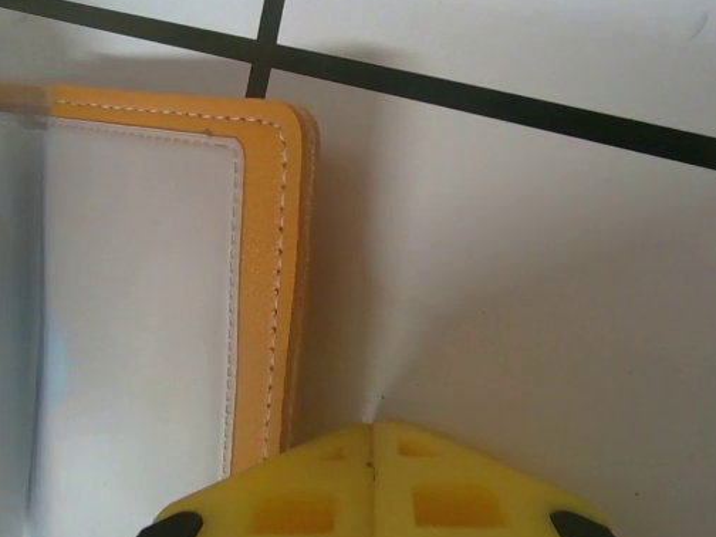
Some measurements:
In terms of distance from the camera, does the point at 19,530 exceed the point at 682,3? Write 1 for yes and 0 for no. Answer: 1
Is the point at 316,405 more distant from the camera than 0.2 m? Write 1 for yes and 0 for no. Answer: 0
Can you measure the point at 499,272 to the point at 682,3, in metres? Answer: 0.042 m.
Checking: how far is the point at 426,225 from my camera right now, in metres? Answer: 0.086 m.
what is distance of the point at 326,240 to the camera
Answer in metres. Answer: 0.093 m.
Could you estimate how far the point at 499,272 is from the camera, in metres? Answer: 0.083 m.
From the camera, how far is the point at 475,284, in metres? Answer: 0.085 m.
